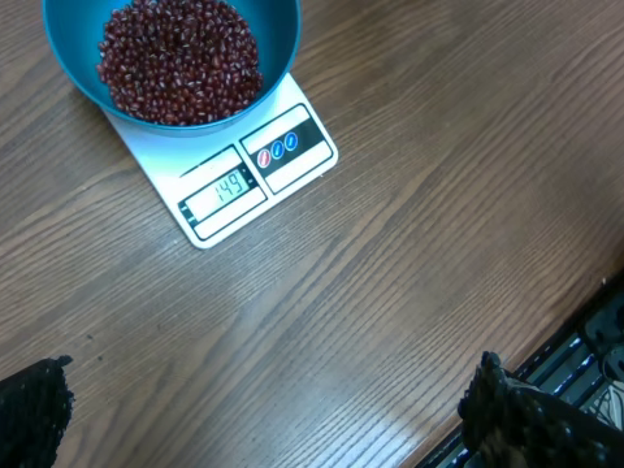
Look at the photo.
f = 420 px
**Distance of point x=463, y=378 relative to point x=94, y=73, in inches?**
16.1 inches

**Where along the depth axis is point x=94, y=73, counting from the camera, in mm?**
303 millimetres

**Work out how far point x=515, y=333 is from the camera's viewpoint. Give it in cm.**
42.4 centimetres

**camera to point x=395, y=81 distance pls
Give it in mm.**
424 millimetres

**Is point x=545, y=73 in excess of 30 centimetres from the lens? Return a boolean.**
true

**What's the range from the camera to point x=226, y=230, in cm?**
35.0 centimetres

